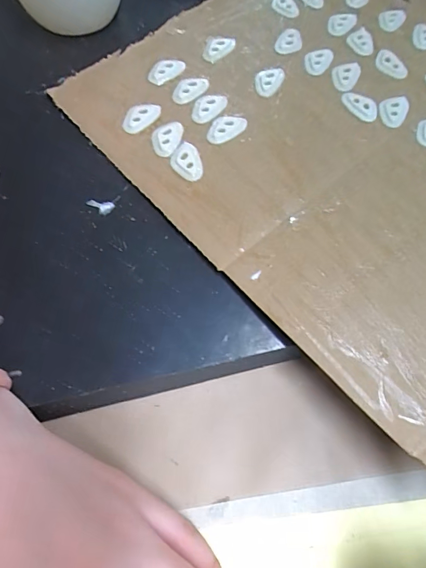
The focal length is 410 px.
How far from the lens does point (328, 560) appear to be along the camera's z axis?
184mm

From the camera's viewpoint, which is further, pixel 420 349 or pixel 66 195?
pixel 66 195

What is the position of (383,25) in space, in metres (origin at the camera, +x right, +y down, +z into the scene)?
(0.116, -0.175, 0.276)

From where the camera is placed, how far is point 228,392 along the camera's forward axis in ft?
0.698

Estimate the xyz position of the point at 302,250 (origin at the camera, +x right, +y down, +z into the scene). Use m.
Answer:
(0.046, -0.017, 0.209)

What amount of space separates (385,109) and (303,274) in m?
0.124

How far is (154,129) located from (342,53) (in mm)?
136

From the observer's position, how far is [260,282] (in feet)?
0.665

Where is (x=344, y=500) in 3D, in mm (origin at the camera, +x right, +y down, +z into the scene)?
(62, 103, 193)

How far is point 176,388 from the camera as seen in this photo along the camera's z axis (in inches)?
8.29

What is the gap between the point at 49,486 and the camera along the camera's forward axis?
0.497 feet

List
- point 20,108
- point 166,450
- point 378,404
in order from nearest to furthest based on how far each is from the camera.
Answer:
point 378,404 → point 166,450 → point 20,108

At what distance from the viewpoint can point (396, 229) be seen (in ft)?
0.696

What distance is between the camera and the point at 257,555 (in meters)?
0.185

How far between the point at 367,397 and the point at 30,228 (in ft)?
0.614

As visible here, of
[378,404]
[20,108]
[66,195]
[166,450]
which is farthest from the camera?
[20,108]

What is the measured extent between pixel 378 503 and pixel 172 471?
0.099 m

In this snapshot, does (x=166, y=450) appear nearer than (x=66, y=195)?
Yes

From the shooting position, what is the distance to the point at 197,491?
0.194 meters

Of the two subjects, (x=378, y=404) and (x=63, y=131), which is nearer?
(x=378, y=404)

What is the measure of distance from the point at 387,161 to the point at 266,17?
0.473 feet

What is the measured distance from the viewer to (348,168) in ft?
0.746
